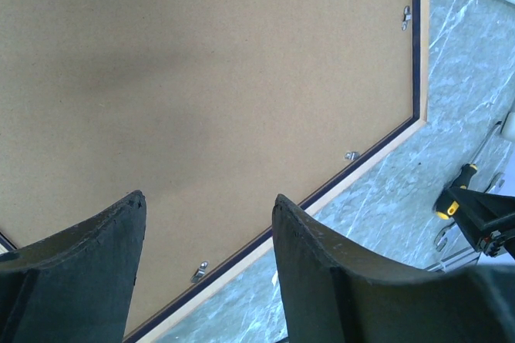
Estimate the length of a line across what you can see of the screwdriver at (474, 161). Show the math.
True size ~ 20.4 cm
Edges: (439, 217), (501, 121)
Apparent size = sqrt((501 - 439)**2 + (217 - 121)**2) = 114 px
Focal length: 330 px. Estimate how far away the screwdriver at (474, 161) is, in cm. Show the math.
Distance from the camera = focal length * true size / apparent size = 330 * 20.4 / 114 = 59.1 cm
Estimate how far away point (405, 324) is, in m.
0.047
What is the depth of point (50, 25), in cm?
18.2
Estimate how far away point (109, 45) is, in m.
0.201
